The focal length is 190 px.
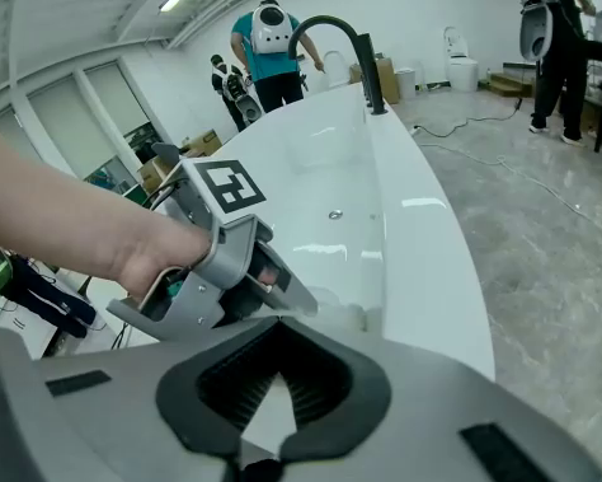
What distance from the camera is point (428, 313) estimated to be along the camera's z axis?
115 mm

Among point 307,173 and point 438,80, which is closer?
point 307,173

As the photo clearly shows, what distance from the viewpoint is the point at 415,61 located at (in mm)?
1978

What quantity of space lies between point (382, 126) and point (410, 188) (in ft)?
0.734

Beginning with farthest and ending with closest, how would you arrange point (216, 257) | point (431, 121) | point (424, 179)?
point (431, 121) > point (424, 179) > point (216, 257)

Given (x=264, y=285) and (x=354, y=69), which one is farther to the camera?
(x=354, y=69)

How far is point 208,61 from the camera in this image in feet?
8.149

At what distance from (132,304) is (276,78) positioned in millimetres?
1579

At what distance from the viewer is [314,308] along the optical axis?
19.9 centimetres

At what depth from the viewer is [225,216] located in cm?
12.6

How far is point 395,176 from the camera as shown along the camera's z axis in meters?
0.217

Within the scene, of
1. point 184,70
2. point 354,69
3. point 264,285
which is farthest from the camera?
point 184,70

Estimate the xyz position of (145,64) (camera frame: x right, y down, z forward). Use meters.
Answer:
(-2.497, -2.846, 1.766)

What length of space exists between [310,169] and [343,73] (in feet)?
8.092

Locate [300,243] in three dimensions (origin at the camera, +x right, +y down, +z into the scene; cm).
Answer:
(-0.2, 1.2, 81.8)

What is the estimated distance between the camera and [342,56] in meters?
2.179

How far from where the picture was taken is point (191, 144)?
2397 millimetres

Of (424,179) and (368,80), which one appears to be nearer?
(424,179)

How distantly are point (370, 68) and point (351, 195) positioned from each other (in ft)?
2.093

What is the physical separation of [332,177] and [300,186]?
0.200 metres

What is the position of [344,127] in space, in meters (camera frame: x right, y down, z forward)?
(0.281, -0.687, 1.054)

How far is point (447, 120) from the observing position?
140.0 centimetres

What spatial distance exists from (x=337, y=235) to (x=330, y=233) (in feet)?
0.106
